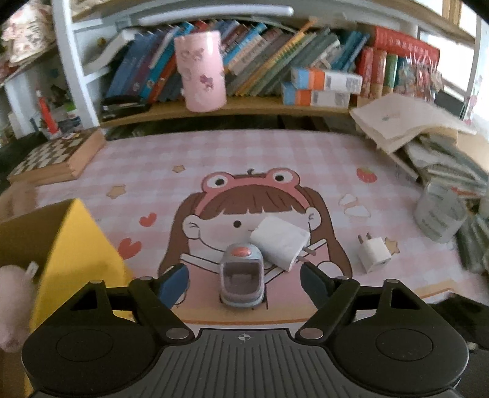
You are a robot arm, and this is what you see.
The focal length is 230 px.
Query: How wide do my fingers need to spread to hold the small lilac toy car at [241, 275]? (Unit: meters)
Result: It measures about 0.037 meters.
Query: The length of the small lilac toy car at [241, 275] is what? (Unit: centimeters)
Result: My estimate is 5.7 centimeters.
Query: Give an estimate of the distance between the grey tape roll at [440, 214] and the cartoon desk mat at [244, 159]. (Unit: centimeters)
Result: Close to 31.1 centimeters.
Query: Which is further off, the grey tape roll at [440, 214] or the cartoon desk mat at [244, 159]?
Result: The cartoon desk mat is deeper.
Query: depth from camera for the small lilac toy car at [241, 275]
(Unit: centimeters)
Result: It's about 18.6 centimeters away.
